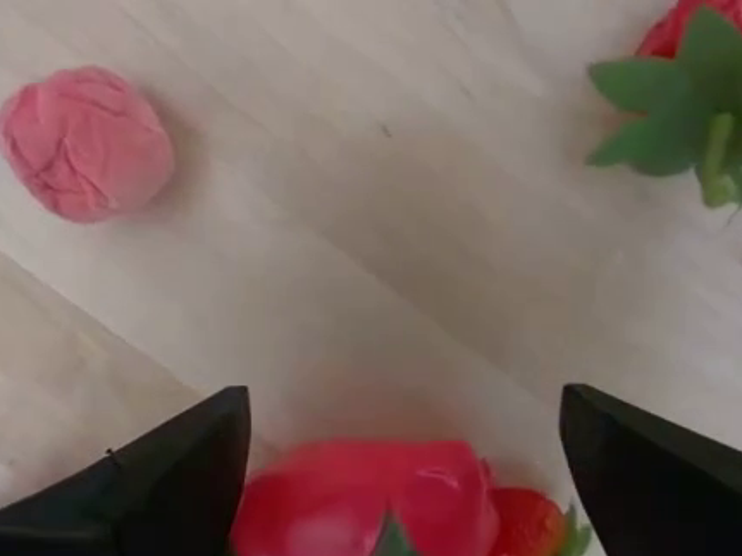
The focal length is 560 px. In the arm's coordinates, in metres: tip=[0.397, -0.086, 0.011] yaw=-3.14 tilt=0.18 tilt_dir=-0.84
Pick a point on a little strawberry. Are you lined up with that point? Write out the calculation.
Little strawberry: pixel (529, 543)
Where the gripper would land: (404, 408)
Error right in the image: about 0.026 m
Error up in the image: about -0.030 m
Image right, in the arm's axes = (cos(yaw), sin(yaw)) = (cos(-3.14), sin(-3.14)) = (-1.000, -0.002)
Image up, in the arm's axes = (-sin(yaw), cos(yaw)) = (0.002, -1.000)
Move = error right * image right + error up * image up = 0.026 * (-1.000, -0.002) + (-0.030) * (0.002, -1.000) = (-0.026, 0.030) m
Target = tip + move = (0.397, -0.086) + (-0.026, 0.030) = (0.371, -0.056) m
Length of the move = sqrt((-0.026)^2 + 0.030^2) = 0.040 m
Lined up (within 0.02 m)? 0.040 >= 0.02, so no
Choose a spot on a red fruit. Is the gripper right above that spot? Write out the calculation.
Red fruit: pixel (365, 527)
Where the gripper would land: (404, 408)
Error right in the image: about -0.005 m
Error up in the image: about -0.009 m
Image right, in the arm's axes = (cos(yaw), sin(yaw)) = (cos(-3.14), sin(-3.14)) = (-1.000, -0.002)
Image up, in the arm's axes = (-sin(yaw), cos(yaw)) = (0.002, -1.000)
Move = error right * image right + error up * image up = -0.005 * (-1.000, -0.002) + (-0.009) * (0.002, -1.000) = (0.005, 0.009) m
Target = tip + move = (0.397, -0.086) + (0.005, 0.009) = (0.402, -0.077) m
Length of the move = sqrt(0.005^2 + 0.009^2) = 0.010 m
Lined up (within 0.02 m)? 0.010 < 0.02, so yes
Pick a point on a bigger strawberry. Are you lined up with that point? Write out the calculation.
Bigger strawberry: pixel (737, 69)
Where the gripper would land: (404, 408)
Error right in the image: about 0.047 m
Error up in the image: about 0.060 m
Image right, in the arm's axes = (cos(yaw), sin(yaw)) = (cos(-3.14), sin(-3.14)) = (-1.000, -0.002)
Image up, in the arm's axes = (-sin(yaw), cos(yaw)) = (0.002, -1.000)
Move = error right * image right + error up * image up = 0.047 * (-1.000, -0.002) + 0.060 * (0.002, -1.000) = (-0.047, -0.060) m
Target = tip + move = (0.397, -0.086) + (-0.047, -0.060) = (0.350, -0.146) m
Length of the move = sqrt((-0.047)^2 + (-0.060)^2) = 0.076 m
Lined up (within 0.02 m)? 0.076 >= 0.02, so no
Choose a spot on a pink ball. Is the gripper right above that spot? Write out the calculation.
Pink ball: pixel (85, 142)
Where the gripper would land: (404, 408)
Error right in the image: about -0.056 m
Error up in the image: about 0.050 m
Image right, in the arm's axes = (cos(yaw), sin(yaw)) = (cos(-3.14), sin(-3.14)) = (-1.000, -0.002)
Image up, in the arm's axes = (-sin(yaw), cos(yaw)) = (0.002, -1.000)
Move = error right * image right + error up * image up = -0.056 * (-1.000, -0.002) + 0.050 * (0.002, -1.000) = (0.056, -0.050) m
Target = tip + move = (0.397, -0.086) + (0.056, -0.050) = (0.453, -0.136) m
Length of the move = sqrt(0.056^2 + (-0.050)^2) = 0.075 m
Lined up (within 0.02 m)? 0.075 >= 0.02, so no
